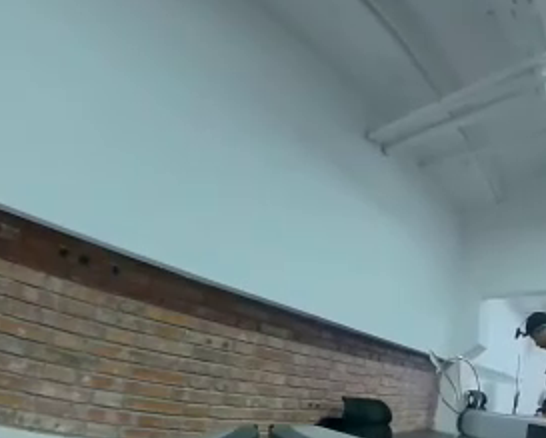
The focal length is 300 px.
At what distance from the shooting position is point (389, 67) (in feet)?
6.737

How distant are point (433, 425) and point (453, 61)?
3.120 m

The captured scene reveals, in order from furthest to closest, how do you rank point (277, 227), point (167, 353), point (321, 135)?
point (321, 135) → point (277, 227) → point (167, 353)

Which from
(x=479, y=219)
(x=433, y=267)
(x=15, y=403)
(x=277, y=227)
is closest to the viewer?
(x=15, y=403)

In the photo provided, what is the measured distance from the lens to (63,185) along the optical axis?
844 mm

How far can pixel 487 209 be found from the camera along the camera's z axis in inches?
121.50

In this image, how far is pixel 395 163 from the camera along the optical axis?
233.9 centimetres

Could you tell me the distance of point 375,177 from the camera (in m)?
2.078

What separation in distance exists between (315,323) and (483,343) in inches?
85.66

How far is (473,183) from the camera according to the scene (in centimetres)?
286.5

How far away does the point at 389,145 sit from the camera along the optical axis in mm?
2220

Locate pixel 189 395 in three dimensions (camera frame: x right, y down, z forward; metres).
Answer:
(-0.334, 0.694, 1.036)

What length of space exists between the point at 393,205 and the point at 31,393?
230.0 cm

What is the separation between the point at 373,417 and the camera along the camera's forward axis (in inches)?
53.92

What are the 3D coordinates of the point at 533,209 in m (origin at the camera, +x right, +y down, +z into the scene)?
(2.743, -0.219, 2.716)

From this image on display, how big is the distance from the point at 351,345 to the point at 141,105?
1.685 meters

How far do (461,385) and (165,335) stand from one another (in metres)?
2.869

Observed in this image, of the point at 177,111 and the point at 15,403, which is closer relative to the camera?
the point at 15,403

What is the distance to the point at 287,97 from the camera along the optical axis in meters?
1.652

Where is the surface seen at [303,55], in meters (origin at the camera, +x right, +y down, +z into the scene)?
(0.195, -1.048, 1.872)

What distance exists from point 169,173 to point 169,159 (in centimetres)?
5.7

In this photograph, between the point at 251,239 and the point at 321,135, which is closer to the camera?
the point at 251,239

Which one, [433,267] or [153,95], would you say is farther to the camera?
[433,267]
